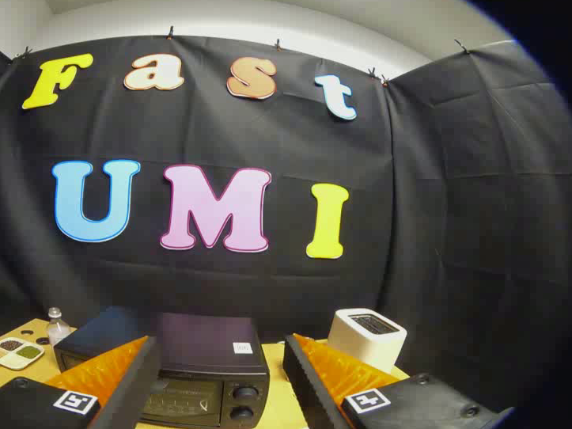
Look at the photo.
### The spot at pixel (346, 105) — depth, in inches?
Roughly 42.4 inches

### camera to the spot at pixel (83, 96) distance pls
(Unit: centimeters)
Roughly 64.5 centimeters

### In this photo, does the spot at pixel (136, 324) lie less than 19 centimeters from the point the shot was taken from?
No

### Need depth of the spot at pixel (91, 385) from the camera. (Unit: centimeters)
Roughly 5.8 centimeters

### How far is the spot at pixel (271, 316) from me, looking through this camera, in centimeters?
Roughly 84.9 centimeters

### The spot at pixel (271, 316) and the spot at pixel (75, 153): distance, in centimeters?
Roughly 95.0 centimeters

